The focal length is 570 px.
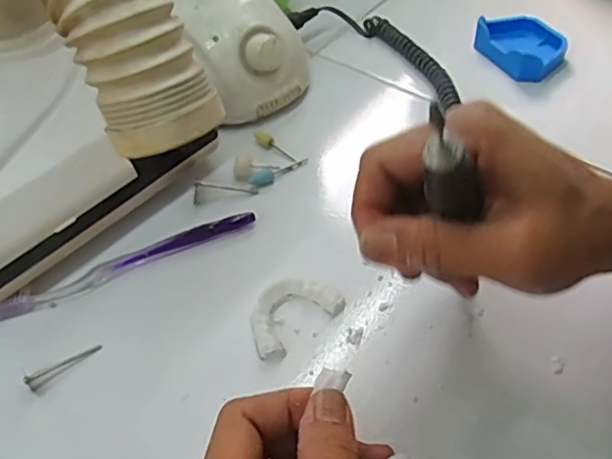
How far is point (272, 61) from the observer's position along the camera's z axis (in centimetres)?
44.8

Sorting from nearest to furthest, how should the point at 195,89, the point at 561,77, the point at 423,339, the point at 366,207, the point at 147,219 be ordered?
1. the point at 366,207
2. the point at 195,89
3. the point at 423,339
4. the point at 147,219
5. the point at 561,77

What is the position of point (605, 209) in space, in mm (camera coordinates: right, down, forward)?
(130, -9, 243)

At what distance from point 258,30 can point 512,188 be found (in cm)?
27.8

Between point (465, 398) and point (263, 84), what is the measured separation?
27.9 cm

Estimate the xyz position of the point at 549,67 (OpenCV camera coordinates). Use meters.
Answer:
(0.206, -0.137, 0.475)

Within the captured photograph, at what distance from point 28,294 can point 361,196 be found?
238mm

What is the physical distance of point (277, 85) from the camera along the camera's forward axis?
0.461 metres

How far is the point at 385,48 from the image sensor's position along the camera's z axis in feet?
1.748

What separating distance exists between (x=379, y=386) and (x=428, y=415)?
0.099 ft

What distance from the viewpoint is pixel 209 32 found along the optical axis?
0.437 m

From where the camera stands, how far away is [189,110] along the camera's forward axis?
0.288m

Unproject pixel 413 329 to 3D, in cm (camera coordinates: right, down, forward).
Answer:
(6.5, 6.0, 34.2)

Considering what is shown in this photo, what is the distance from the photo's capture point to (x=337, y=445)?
22.7cm

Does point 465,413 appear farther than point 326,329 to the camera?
No

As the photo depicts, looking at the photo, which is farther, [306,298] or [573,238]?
[306,298]

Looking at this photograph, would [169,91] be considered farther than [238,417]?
Yes

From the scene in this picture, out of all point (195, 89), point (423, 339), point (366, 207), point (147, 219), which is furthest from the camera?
point (147, 219)

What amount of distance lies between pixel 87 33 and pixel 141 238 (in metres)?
0.171

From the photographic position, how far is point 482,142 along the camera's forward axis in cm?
23.6

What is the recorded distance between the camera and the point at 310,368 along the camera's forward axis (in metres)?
0.329

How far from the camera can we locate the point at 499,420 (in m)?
0.313

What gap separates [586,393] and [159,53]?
294mm
